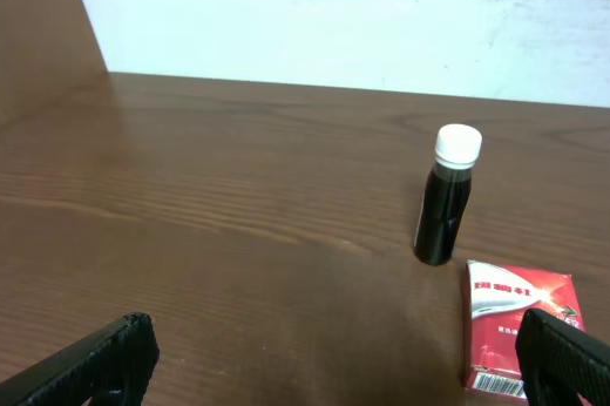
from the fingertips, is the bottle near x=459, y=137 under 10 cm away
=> no
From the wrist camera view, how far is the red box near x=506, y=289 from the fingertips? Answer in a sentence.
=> The straight-line distance between the gripper tips and the red box near x=506, y=289 is 20.5 cm.
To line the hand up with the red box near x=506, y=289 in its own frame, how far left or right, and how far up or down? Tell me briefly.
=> Move the gripper 12.1 cm right and 9.8 cm down.
